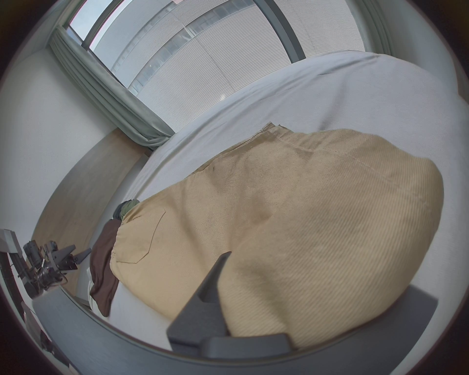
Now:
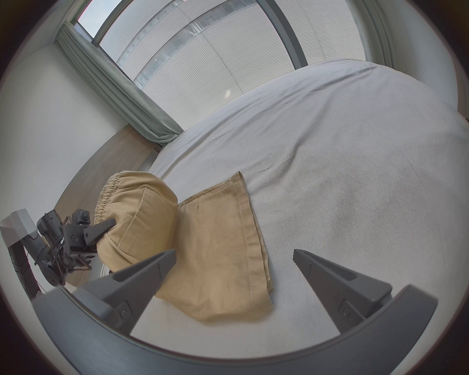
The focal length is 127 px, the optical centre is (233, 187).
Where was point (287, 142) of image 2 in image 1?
[304, 127]
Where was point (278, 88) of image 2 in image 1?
[276, 79]
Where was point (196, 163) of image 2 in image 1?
[180, 166]
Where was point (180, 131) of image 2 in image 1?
[171, 133]
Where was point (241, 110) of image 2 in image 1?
[236, 103]
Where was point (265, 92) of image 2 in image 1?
[262, 84]
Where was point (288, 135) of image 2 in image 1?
[302, 118]
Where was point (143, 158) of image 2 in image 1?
[132, 163]
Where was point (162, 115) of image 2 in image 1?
[152, 117]
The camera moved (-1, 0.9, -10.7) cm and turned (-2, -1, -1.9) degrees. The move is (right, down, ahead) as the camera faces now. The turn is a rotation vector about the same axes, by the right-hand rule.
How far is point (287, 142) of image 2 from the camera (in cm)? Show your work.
In image 1: (304, 127)
Lens distortion: too large to triangulate
Depth by eye ≈ 27.1 cm
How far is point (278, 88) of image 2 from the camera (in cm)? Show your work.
In image 1: (276, 79)
Lens distortion: too large to triangulate
Depth by eye ≈ 57.1 cm
